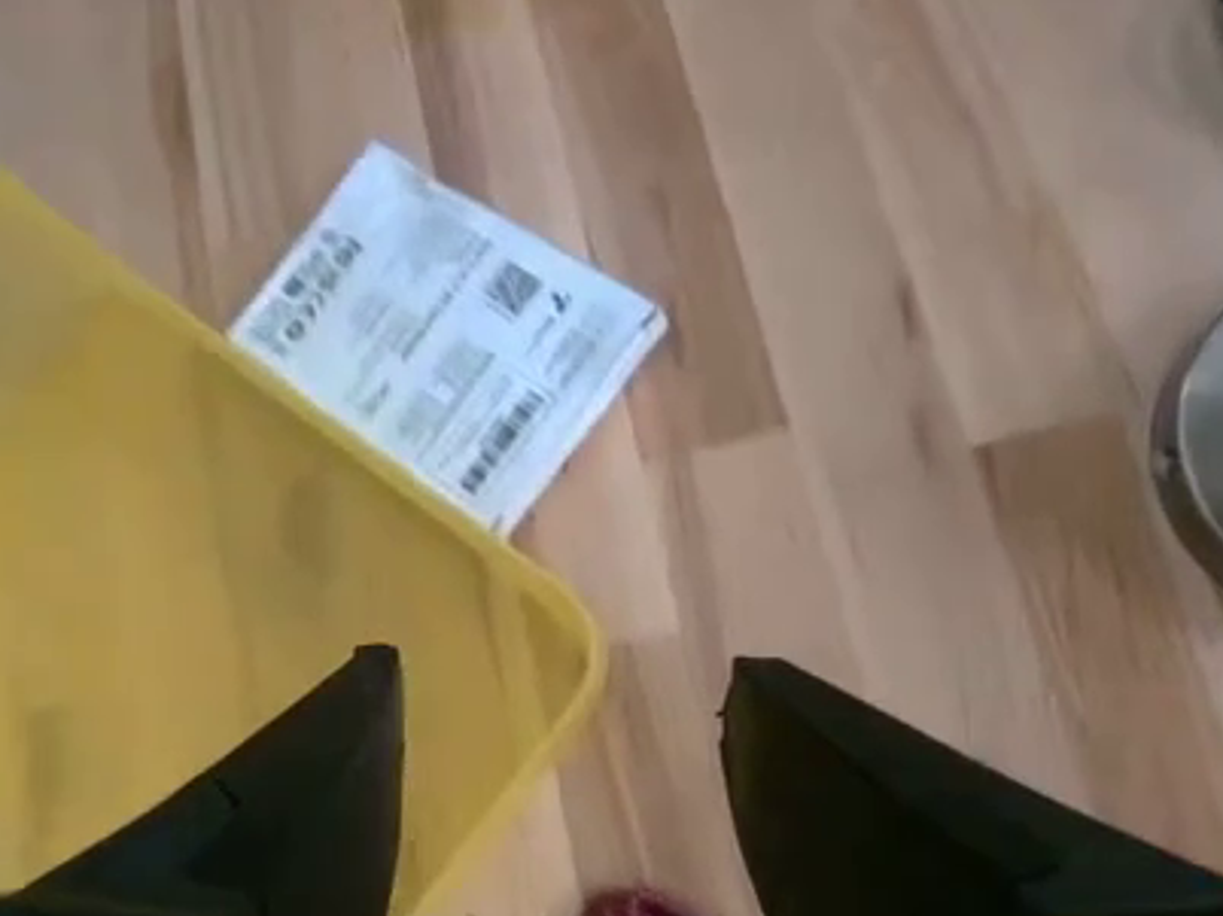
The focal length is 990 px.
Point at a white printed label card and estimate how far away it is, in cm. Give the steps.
Pixel: (451, 333)
Edge pixels: (368, 438), (522, 230)
Size in the image = sqrt((522 - 368)^2 + (438 - 230)^2) = 259 px
True size ≈ 8.0 cm
Depth = focal length * true size / size in the image = 990 * 8.0 / 259 = 30.6 cm
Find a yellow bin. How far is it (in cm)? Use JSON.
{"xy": [47, 546], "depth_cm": 35.0}
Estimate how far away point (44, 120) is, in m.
0.395
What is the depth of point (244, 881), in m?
0.059
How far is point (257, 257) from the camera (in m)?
0.352
